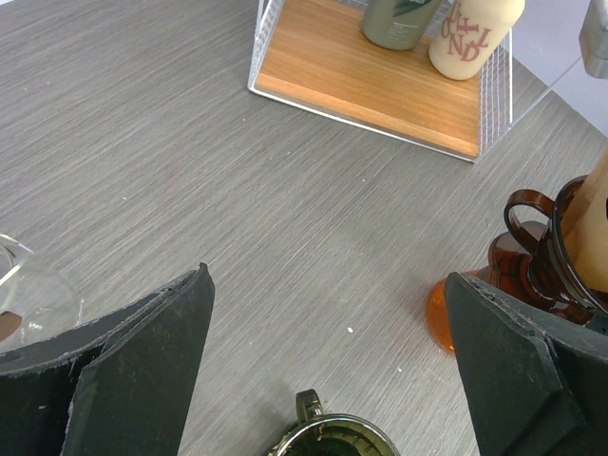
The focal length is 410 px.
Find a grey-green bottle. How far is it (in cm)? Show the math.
Position in the image: (396, 21)
Opposite edges: (362, 25), (427, 25)
Size in the image = 427 − 362 = 65 px
Physical size ≈ 8.5 cm
Distance from the camera = focal length × physical size / size in the image = 410 × 8.5 / 65 = 53.6 cm
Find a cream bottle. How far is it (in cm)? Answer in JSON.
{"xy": [480, 19], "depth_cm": 48.7}
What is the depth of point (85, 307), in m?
0.351
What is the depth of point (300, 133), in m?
0.482
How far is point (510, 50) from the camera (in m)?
0.516
